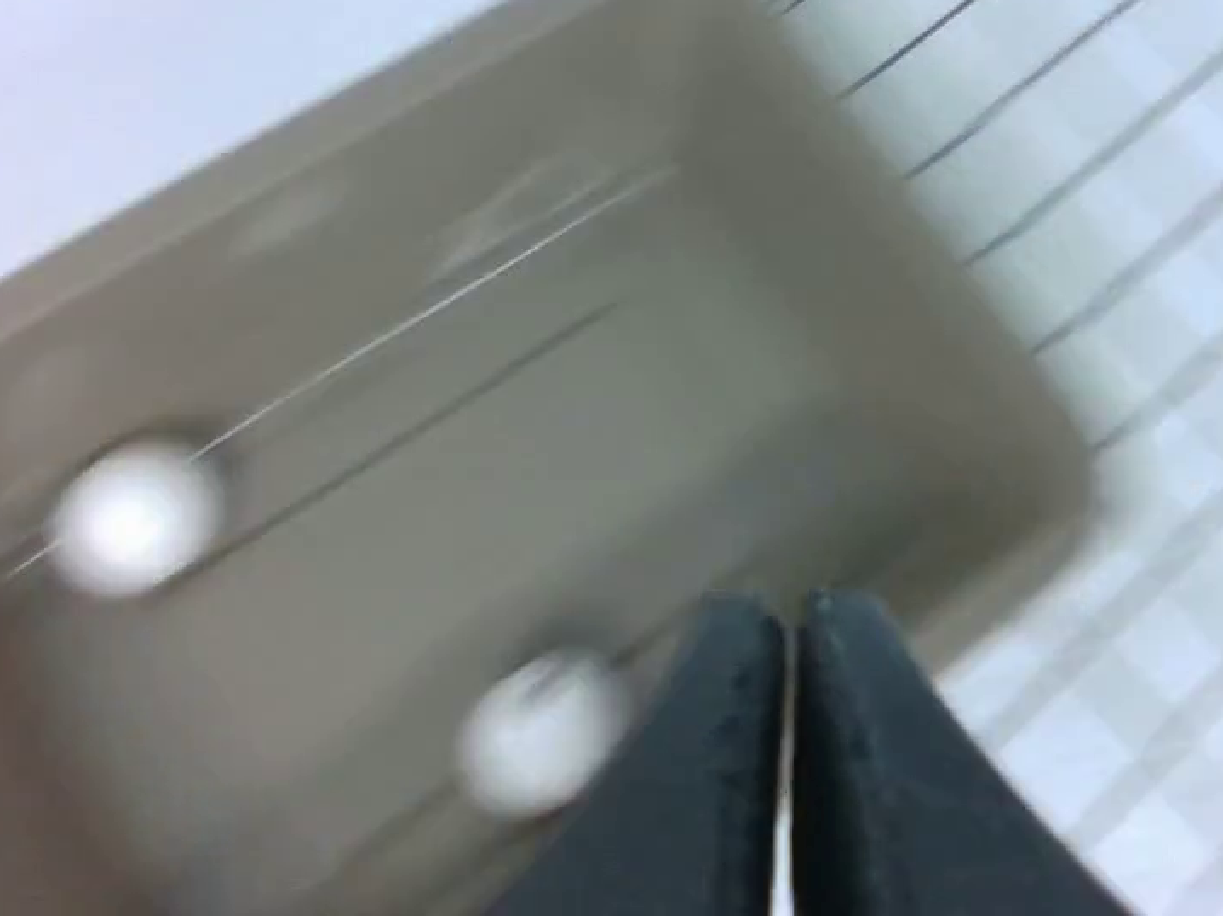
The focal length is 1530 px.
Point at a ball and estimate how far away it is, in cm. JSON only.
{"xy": [135, 521], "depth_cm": 45.0}
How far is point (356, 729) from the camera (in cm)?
45.3
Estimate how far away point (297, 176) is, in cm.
40.2
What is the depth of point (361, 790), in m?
0.45
